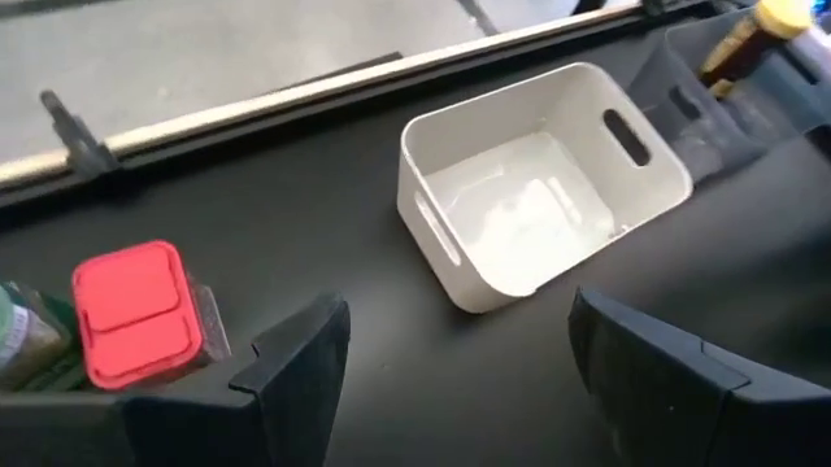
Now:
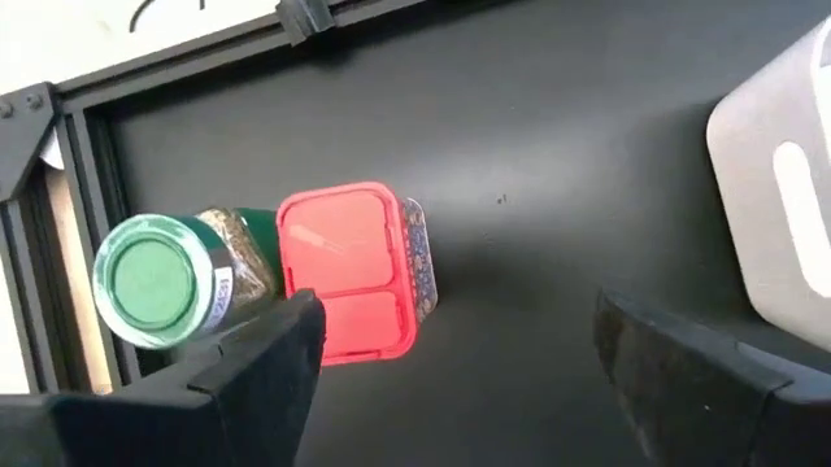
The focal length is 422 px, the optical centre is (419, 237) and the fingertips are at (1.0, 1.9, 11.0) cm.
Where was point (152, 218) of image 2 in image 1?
out of view
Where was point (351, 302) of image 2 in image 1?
[142, 324]
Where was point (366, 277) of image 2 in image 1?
[155, 305]
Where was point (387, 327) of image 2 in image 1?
[175, 338]
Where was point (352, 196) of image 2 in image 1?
[142, 253]
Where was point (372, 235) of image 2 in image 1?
[158, 275]
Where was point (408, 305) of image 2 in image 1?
[193, 320]
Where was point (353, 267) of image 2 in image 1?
[144, 300]
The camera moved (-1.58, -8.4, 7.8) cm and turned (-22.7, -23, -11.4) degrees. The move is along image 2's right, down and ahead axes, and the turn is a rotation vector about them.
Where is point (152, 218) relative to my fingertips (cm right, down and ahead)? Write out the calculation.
Match in image 1: out of view, so can't triangulate
Depth: about 13.0 cm
Right of the camera = (x - centre x) * depth / focal length = (152 - 419) * 13.0 / 422 = -8.2 cm
Down from the camera = (y - centre y) * depth / focal length = (218 - 237) * 13.0 / 422 = -0.6 cm
From the fingertips = (right, down, depth) - fingertips = (-8.2, -0.6, 13.0) - (1.0, 1.9, 11.0) = (-9.2, -2.5, 2.0) cm
Is that point where the fingertips would close? no
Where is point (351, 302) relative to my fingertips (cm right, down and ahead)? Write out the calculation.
Match in image 1: (142, 324)
Lens distortion: small
Without the rotation = (142, 324) rotated by (22.7, 23, 11.4) degrees = (346, 119)
Disparity in y = 119 - 302 = -183 px
Pixels from centre = 119 - 237 = -118 px
Depth = (focal length * move down - pixels from centre * move ahead) / disparity = (422 * (-8.4) - (-118) * 7.8) / (-183) = (-3544.8 - (-920.4)) / (-183) = -2624.4 / (-183) = 14.3 cm
Right of the camera = (x - centre x) * depth / focal length = (351 - 419) * 14.3 / 422 = -2.3 cm
Down from the camera = (y - centre y) * depth / focal length = (302 - 237) * 14.3 / 422 = 2.2 cm
From the fingertips = (right, down, depth) - fingertips = (-2.3, 2.2, 14.3) - (1.0, 1.9, 11.0) = (-3.3, 0.3, 3.3) cm
Is that point where the fingertips would close? no
